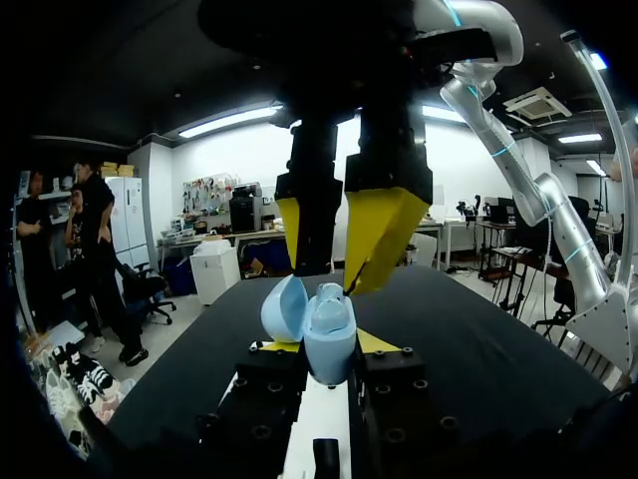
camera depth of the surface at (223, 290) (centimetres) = 204
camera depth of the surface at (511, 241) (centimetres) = 264
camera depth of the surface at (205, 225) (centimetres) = 300
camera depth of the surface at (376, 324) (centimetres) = 38
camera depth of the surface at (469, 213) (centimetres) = 254
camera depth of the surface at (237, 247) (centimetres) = 266
